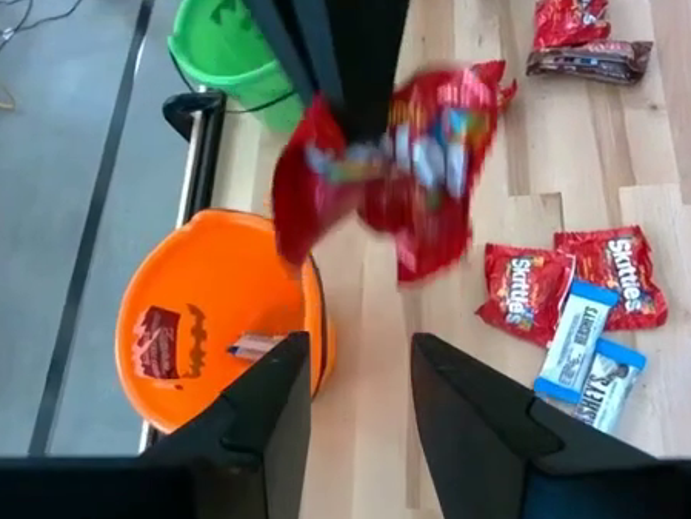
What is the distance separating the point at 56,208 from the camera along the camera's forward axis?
6.142 ft

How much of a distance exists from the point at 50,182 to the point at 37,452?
1035 mm

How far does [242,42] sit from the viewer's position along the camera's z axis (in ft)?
1.783

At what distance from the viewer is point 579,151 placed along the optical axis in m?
0.452

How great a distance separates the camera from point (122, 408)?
58.43 inches

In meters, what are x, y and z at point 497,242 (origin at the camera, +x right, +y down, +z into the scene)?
(0.133, -0.015, 0.447)

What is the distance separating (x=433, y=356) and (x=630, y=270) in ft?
1.206

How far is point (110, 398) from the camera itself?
1.512m

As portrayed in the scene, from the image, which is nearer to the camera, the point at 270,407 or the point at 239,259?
the point at 270,407

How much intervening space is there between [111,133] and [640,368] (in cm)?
199.7

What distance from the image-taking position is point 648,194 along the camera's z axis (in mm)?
422

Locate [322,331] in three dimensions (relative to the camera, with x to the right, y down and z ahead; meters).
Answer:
(-0.017, 0.050, 0.347)

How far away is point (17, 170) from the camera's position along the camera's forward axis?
2023 mm

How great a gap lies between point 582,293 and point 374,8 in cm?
34.9

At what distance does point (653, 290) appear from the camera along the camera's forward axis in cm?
39.1

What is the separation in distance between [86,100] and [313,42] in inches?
89.67

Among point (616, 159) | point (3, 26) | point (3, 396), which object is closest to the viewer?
point (616, 159)

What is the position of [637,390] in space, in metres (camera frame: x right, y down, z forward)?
(0.216, 0.097, 0.379)

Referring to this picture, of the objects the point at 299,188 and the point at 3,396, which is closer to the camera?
the point at 299,188

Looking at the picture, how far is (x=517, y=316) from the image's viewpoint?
0.406 m

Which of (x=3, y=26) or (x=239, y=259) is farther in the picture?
(x=3, y=26)

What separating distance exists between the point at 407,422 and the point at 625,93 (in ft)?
1.142

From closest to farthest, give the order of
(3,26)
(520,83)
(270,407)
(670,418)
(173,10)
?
1. (270,407)
2. (670,418)
3. (520,83)
4. (173,10)
5. (3,26)
